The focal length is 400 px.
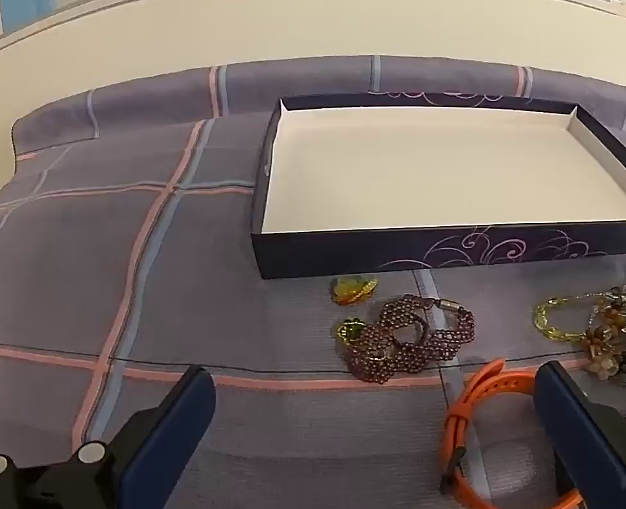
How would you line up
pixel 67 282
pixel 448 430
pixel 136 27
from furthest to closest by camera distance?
pixel 136 27, pixel 67 282, pixel 448 430

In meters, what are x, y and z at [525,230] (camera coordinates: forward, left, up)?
(0.191, -0.114, 0.013)

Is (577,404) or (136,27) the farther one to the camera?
(136,27)

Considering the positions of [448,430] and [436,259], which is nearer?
[448,430]

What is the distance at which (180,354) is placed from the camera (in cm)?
18.2

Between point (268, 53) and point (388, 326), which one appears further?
point (268, 53)

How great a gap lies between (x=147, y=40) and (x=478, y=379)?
453mm

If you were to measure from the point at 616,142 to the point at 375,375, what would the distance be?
29.9 centimetres

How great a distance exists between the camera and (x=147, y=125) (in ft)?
1.333

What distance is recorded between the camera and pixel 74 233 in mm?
254

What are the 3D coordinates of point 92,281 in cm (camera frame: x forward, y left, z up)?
(22.0, 13.9, -1.7)

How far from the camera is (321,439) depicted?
14.8 cm

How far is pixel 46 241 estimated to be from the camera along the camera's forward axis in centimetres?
25.1

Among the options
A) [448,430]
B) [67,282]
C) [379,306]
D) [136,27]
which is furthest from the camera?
[136,27]

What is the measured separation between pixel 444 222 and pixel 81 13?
461 mm

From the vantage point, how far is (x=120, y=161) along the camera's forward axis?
0.327 m

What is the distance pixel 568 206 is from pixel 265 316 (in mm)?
224

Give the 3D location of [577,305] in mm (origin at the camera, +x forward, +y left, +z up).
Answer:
(183, -145, -29)

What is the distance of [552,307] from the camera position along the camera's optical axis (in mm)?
184

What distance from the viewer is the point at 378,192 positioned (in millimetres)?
264

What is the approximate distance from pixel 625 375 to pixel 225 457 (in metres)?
0.190

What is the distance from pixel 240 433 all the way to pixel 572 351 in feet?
0.534

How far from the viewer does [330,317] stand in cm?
19.4
